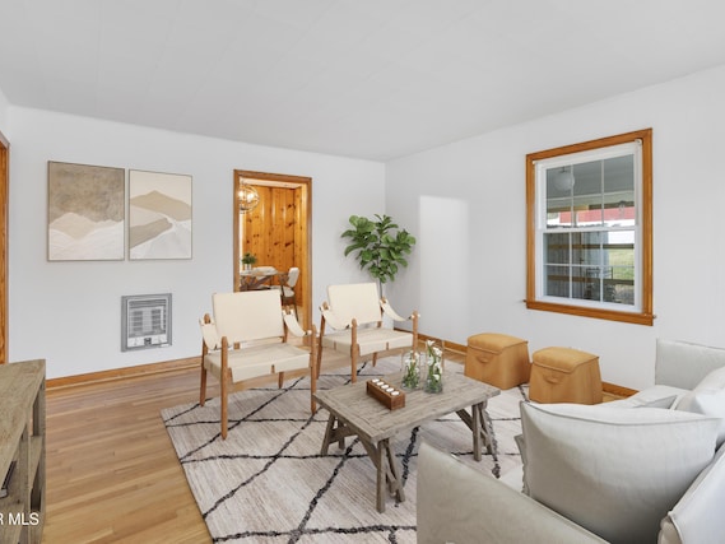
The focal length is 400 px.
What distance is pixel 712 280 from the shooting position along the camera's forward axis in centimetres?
292

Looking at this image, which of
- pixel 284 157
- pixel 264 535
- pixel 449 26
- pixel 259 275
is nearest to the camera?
pixel 264 535

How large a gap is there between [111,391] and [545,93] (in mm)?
4689

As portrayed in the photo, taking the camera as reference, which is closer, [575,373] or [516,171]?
[575,373]

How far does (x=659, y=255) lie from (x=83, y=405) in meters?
4.94

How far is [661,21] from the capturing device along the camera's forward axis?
7.40 feet

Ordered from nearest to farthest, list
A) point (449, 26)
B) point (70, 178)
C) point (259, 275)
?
point (449, 26), point (70, 178), point (259, 275)

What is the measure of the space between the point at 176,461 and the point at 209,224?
2801mm

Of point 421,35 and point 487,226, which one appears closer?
point 421,35

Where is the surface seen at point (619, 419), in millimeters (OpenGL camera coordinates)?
(682, -391, -1041)

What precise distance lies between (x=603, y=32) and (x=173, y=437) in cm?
383

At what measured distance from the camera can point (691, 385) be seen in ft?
7.41

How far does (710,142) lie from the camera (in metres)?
2.89

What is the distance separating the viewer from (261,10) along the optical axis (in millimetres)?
2243

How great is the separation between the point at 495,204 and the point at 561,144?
91 cm

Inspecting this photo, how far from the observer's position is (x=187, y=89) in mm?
3338

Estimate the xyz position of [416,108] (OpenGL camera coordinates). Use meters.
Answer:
(0.51, 1.53, -3.76)

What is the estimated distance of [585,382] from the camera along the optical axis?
3.13 meters

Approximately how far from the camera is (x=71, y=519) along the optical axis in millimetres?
2031

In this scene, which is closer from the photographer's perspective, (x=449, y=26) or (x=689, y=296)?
(x=449, y=26)

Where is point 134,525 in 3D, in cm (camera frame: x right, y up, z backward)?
(-108, -121, -197)

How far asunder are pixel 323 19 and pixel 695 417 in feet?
8.18

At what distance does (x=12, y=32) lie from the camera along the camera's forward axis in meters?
2.50
